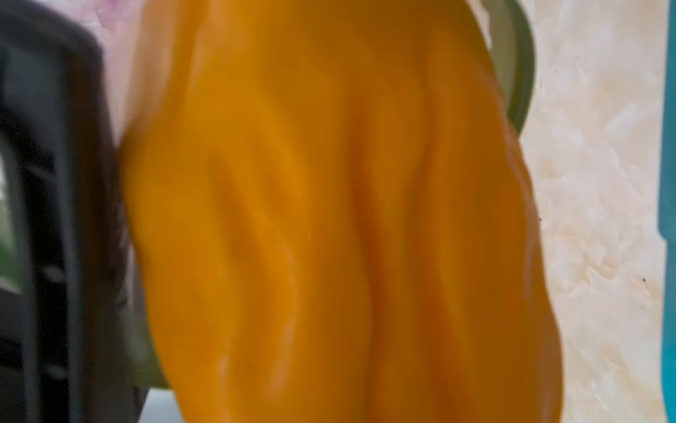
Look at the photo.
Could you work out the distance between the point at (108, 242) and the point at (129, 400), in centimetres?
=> Looks like 3.1 centimetres.
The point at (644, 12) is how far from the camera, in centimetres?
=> 23.6 centimetres or so.
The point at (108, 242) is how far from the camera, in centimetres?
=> 7.9 centimetres or so.
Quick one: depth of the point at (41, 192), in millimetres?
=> The camera is 71 millimetres from the point at (41, 192).
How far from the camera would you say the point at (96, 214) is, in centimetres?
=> Estimated at 7.5 centimetres.
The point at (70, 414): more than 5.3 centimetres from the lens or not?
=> Yep
